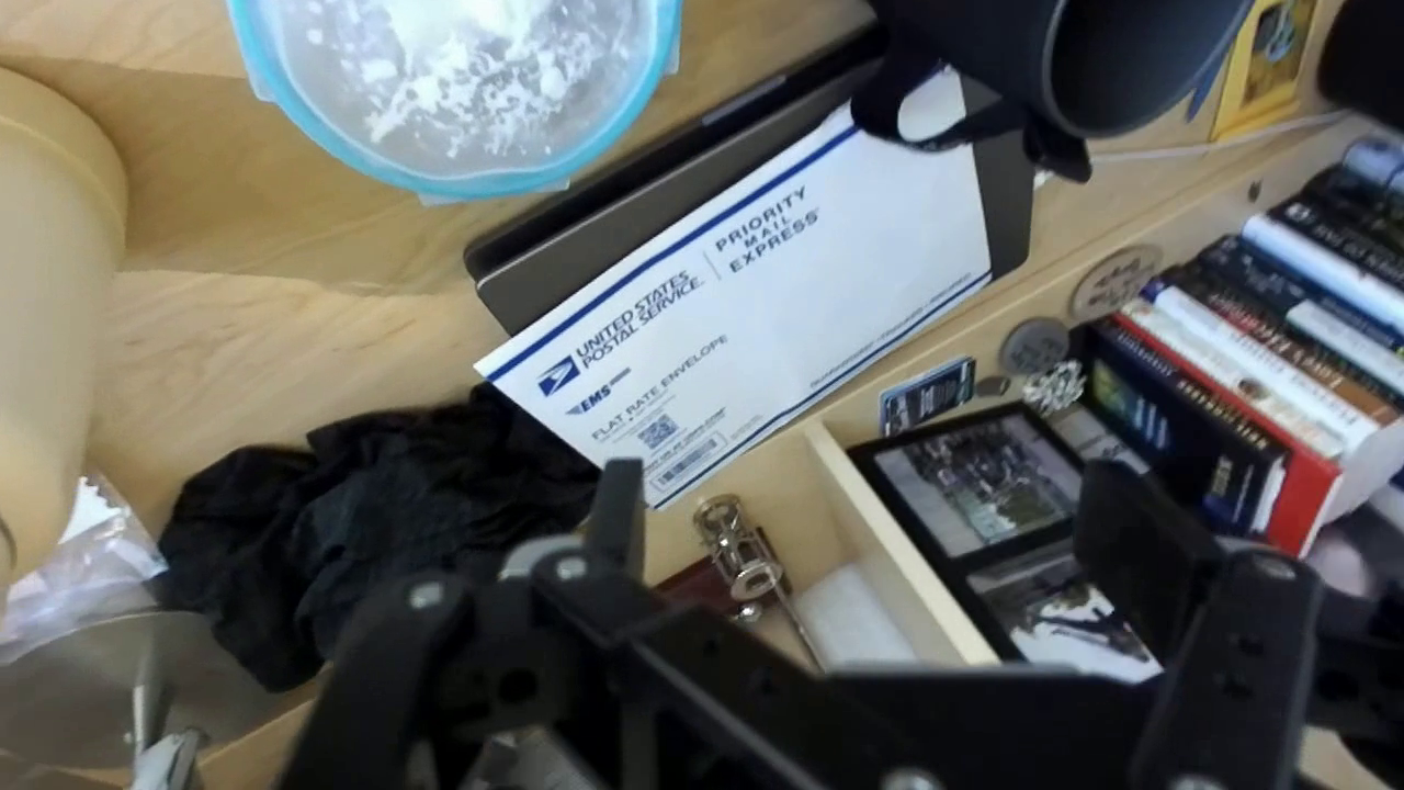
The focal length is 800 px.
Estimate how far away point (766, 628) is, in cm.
78.9
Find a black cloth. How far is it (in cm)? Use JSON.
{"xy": [386, 505], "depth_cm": 44.8}
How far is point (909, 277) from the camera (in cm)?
56.3
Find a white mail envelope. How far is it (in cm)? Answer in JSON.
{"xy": [768, 295], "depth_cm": 50.8}
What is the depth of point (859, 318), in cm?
57.0
